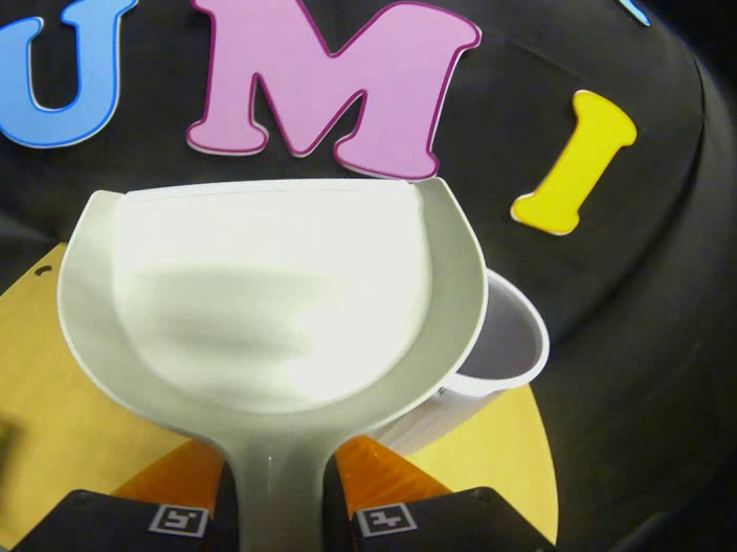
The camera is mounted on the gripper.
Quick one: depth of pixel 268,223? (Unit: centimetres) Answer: 16.8 centimetres.
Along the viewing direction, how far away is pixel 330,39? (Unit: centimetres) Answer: 18.1 centimetres.
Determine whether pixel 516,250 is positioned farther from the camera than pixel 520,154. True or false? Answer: True.
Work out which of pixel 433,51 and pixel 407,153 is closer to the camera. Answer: Pixel 433,51.
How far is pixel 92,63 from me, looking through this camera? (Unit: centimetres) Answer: 15.0 centimetres.
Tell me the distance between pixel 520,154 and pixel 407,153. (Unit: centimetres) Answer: 10.6 centimetres.
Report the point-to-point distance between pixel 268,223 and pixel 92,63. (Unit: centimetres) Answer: 23.8 centimetres.
